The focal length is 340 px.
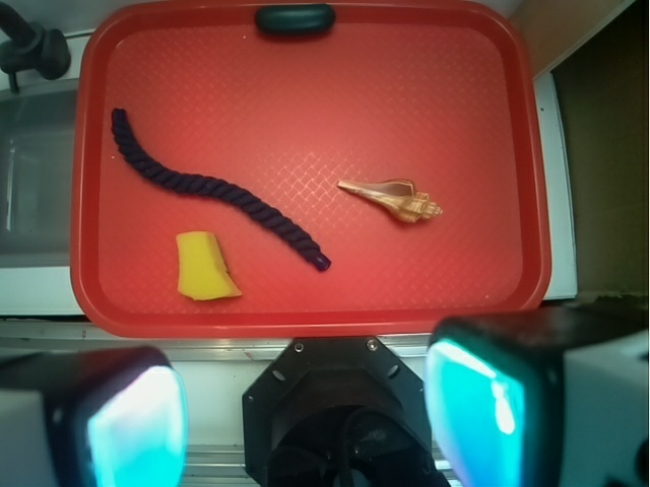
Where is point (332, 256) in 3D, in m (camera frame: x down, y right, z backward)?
(0.007, 0.020, -0.288)

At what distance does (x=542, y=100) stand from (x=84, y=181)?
0.42 meters

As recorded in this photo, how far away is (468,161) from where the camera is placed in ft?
0.97

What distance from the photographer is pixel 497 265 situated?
0.951 feet

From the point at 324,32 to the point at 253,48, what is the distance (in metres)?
0.07

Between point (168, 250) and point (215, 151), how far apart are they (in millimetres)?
95

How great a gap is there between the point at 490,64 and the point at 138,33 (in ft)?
1.08

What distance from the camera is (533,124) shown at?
11.28 inches

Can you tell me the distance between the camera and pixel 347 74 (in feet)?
0.98

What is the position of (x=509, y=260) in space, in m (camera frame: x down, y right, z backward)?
(0.011, 0.178, -0.290)

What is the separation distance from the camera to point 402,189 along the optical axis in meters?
0.28

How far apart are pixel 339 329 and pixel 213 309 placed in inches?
4.21

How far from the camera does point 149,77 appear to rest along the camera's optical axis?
0.29m

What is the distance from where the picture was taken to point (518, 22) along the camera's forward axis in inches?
11.52

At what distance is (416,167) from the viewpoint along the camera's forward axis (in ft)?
0.96

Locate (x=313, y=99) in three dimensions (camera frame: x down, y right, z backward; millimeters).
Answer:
(-132, 4, -296)

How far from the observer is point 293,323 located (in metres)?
0.27

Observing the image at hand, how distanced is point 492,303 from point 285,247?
0.613 ft
